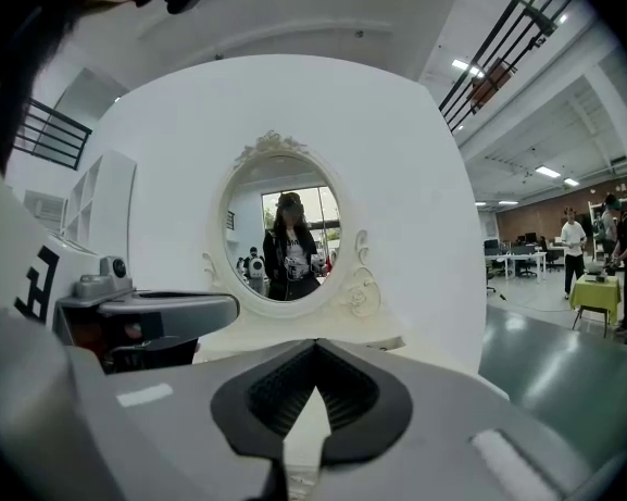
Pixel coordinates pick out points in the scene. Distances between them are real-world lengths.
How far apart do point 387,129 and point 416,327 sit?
0.820 metres

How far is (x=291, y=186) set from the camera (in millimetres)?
598

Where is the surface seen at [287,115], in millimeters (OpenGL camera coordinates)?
(-111, 565, -577)

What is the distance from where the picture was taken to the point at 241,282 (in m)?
0.581

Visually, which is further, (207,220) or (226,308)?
(207,220)

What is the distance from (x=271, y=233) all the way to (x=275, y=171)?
243 mm

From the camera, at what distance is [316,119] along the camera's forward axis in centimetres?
57.5

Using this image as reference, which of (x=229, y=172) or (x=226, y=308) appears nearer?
(x=226, y=308)

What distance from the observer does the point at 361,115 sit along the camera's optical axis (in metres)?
0.582

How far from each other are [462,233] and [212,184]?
1.067 m

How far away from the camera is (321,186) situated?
585mm

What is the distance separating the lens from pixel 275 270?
590 millimetres

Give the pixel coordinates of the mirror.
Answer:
(285, 241)

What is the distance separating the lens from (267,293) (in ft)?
1.907

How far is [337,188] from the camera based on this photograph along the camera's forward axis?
54.8 cm

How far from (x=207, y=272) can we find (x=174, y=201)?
40.1 centimetres

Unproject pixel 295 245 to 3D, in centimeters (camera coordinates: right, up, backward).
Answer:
(-6.7, 2.0, -58.9)
